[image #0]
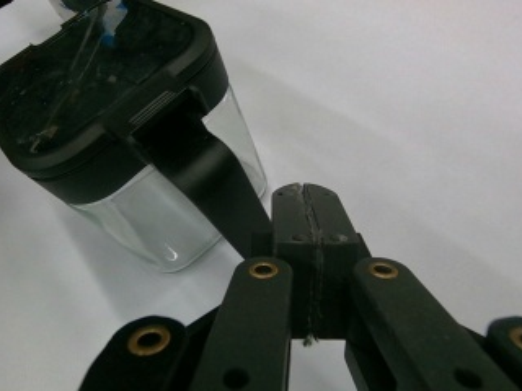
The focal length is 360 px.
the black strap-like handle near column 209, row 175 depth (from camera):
10.0 centimetres
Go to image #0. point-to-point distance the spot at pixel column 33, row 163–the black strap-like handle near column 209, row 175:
4.9 centimetres
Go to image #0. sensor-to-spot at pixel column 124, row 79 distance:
10.9 centimetres
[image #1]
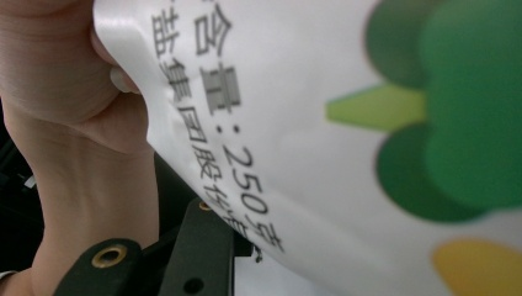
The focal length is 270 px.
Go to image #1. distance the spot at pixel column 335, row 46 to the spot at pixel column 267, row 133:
2.0 centimetres
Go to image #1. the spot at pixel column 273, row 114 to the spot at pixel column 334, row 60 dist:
1.5 centimetres
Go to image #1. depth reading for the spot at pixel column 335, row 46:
4.4 centimetres
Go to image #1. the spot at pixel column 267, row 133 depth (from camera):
5.3 centimetres
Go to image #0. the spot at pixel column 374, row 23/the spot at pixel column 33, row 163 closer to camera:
the spot at pixel column 33, row 163
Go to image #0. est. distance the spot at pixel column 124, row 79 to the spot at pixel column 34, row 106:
3.0 centimetres
